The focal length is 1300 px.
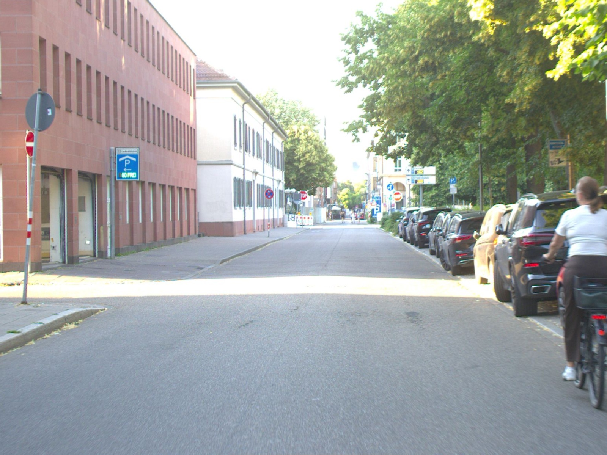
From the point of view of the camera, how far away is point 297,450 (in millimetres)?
8368

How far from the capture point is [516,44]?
33.2 m

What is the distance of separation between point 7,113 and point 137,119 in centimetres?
1366

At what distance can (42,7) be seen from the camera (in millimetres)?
29817

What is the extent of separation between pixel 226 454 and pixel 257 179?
71.5 m

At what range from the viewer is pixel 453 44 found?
3160 centimetres

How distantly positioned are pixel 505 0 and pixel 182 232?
29.0m

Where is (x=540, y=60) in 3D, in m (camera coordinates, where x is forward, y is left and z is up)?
(29.94, -5.47, 3.84)

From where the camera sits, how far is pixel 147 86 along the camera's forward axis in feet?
150

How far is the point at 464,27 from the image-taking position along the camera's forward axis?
31.5 metres

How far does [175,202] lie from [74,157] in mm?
20960

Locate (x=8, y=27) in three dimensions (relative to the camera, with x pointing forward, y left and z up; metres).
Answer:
(29.81, 6.76, 4.54)

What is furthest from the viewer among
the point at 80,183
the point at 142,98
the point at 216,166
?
the point at 216,166

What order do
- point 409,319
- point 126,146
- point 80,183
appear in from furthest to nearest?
1. point 126,146
2. point 80,183
3. point 409,319

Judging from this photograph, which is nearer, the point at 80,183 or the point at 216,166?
the point at 80,183

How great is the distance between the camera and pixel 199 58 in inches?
2443

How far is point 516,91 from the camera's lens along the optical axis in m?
35.2

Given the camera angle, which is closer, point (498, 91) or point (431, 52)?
point (431, 52)

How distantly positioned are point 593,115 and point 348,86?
61.8 feet

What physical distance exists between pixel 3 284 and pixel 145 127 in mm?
17619

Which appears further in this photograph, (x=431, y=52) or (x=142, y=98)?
(x=142, y=98)

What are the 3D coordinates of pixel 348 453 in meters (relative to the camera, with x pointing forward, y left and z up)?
(8.24, -0.29, -1.42)

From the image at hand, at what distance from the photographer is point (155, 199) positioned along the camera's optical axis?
4782cm
